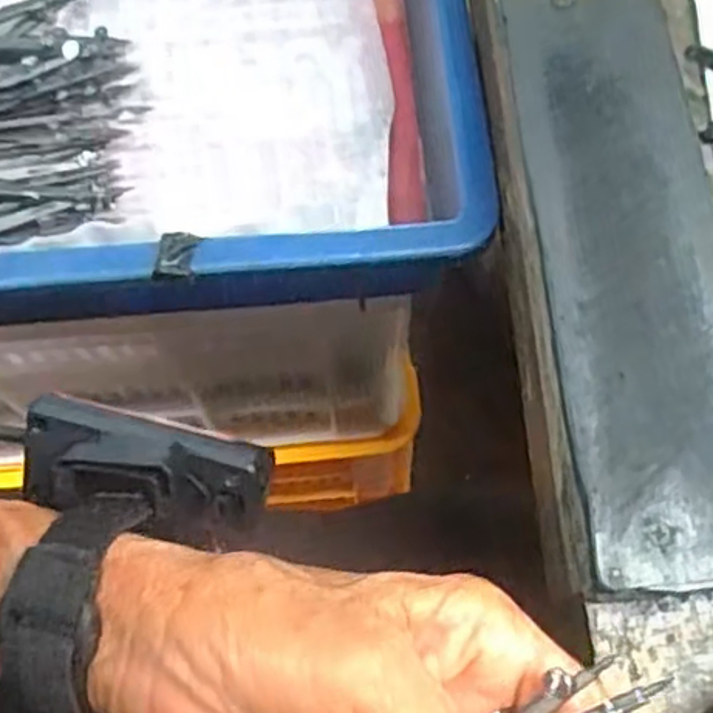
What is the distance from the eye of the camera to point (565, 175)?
0.975 ft

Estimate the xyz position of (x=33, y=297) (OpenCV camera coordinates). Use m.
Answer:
(-0.128, -0.023, 0.365)

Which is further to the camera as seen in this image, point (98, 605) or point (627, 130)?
point (627, 130)

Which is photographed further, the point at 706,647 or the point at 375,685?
the point at 706,647

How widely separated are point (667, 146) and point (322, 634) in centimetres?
20.6

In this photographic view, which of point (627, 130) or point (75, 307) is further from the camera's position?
point (75, 307)

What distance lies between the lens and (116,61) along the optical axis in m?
0.445

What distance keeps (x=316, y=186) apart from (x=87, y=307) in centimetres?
11.9

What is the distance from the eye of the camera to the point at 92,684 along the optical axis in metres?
0.222

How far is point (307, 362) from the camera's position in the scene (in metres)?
0.535

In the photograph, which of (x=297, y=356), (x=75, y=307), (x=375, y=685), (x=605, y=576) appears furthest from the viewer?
(x=297, y=356)

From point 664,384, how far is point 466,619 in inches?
4.23

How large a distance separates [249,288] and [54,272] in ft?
0.243

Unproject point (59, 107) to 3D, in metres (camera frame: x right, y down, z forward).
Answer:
(-0.140, -0.118, 0.431)

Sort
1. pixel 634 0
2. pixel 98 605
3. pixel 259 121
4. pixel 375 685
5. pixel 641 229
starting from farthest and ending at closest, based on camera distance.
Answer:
pixel 259 121, pixel 634 0, pixel 641 229, pixel 98 605, pixel 375 685

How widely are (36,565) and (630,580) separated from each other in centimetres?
15.8

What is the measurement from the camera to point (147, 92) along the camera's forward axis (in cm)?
44.5

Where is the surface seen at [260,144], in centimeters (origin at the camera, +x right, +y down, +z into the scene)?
(-4.7, -10.3, 44.1)

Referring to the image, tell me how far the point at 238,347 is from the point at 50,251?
0.166m

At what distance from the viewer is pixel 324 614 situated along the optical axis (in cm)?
19.9

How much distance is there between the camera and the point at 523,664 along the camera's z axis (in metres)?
0.210

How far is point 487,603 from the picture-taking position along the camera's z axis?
21.4cm

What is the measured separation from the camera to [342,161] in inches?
16.97
